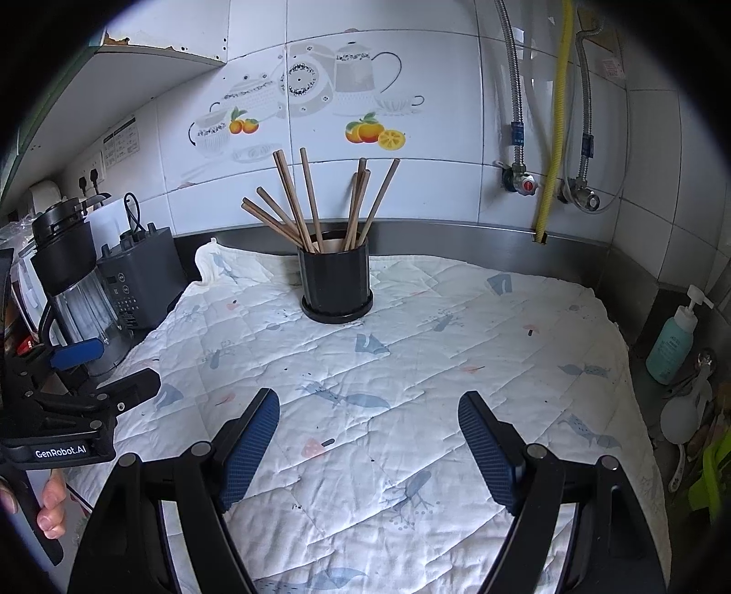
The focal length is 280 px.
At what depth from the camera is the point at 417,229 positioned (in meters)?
0.454

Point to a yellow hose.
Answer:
(555,119)

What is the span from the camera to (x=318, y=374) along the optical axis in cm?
32.5

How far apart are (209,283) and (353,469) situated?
474 mm

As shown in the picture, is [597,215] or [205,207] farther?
[205,207]

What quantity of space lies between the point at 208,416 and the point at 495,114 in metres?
0.599

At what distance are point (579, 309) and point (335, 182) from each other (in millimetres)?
478

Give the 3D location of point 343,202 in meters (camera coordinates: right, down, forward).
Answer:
(-0.041, -0.201, 0.467)

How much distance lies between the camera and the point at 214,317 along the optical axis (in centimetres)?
43.1

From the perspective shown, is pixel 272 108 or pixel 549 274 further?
pixel 549 274

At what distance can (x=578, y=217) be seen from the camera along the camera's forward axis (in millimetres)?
404

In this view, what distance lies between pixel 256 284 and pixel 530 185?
0.512 meters

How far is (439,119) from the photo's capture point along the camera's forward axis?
36.3 centimetres

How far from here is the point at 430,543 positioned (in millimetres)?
161

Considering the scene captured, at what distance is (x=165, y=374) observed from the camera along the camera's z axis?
31.6 centimetres

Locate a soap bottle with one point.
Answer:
[676,338]

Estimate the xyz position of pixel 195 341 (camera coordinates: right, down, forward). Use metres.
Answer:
(-0.267, 0.040, 0.379)

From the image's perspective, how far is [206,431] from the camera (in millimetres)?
251

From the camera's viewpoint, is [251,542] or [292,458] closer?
[251,542]
